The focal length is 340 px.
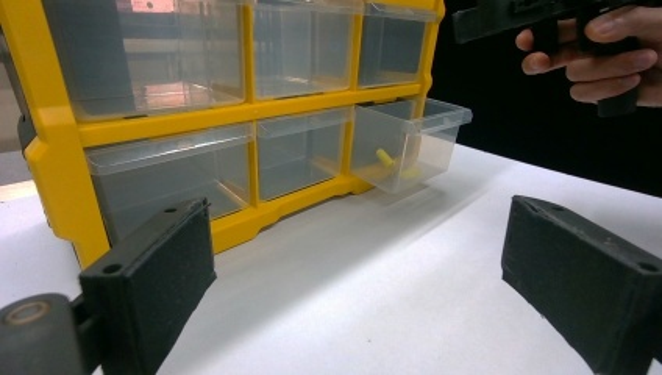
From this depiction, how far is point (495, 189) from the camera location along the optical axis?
1.480ft

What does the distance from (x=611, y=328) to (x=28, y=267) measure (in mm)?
340

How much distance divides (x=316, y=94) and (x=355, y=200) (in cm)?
13.5

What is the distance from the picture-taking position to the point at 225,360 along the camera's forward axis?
0.659 feet

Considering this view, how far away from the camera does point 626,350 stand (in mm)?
64

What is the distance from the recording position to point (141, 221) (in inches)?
9.79

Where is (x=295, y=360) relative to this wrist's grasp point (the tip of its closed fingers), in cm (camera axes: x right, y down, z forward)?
(-3.1, 9.7, 9.1)

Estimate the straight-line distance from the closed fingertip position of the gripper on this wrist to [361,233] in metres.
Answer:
0.224

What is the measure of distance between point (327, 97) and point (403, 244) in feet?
0.514

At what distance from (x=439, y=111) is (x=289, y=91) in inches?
7.78

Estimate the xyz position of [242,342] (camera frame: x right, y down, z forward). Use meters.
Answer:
(-0.055, 0.097, 0.212)

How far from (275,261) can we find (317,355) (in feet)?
0.310

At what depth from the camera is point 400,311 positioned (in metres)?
0.246

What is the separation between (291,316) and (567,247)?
0.635 ft

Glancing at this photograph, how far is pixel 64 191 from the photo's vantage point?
19.3cm

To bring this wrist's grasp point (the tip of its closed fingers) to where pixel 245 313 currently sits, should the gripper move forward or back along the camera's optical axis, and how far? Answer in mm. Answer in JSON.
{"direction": "forward", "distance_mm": 120}

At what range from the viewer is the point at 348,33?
32.1cm

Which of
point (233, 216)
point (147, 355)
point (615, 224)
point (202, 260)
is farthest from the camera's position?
point (615, 224)

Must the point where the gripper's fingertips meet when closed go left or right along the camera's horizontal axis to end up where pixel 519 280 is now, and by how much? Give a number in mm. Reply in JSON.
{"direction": "right", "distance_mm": 41}

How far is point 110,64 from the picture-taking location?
0.201 m

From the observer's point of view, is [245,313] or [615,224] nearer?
[245,313]

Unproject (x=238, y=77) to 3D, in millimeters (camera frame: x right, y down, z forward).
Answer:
(-71, -85, 260)

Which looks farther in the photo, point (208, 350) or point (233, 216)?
point (233, 216)

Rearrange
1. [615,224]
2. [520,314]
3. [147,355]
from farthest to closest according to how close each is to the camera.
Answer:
1. [615,224]
2. [520,314]
3. [147,355]

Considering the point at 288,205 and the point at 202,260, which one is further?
the point at 288,205

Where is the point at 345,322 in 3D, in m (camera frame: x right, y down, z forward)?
(0.010, 0.093, 0.234)

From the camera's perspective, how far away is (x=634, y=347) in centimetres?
6.4
